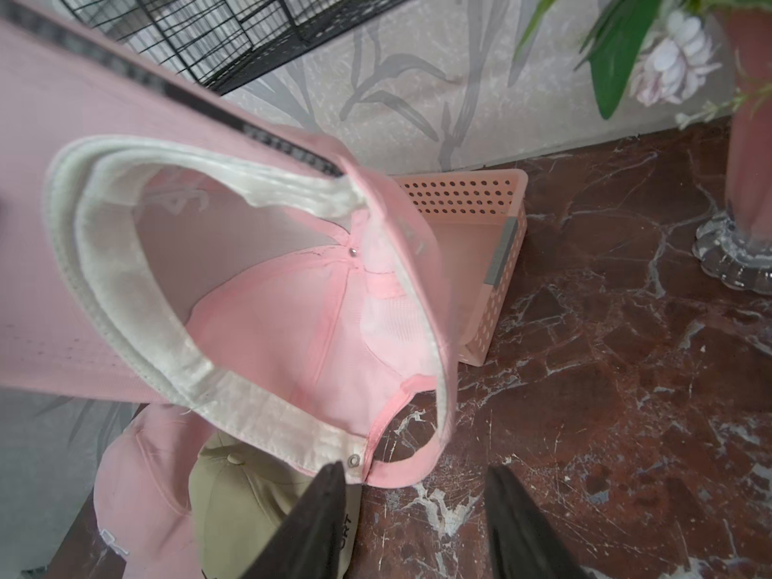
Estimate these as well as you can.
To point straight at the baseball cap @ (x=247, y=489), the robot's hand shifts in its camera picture down.
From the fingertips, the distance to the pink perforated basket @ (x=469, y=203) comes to 395 mm.
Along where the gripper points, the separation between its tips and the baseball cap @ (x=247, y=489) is 127 mm.
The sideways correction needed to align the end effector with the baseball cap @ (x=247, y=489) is 152 mm left.
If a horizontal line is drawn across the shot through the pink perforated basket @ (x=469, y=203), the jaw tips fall below it.
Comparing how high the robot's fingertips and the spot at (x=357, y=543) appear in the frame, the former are higher.
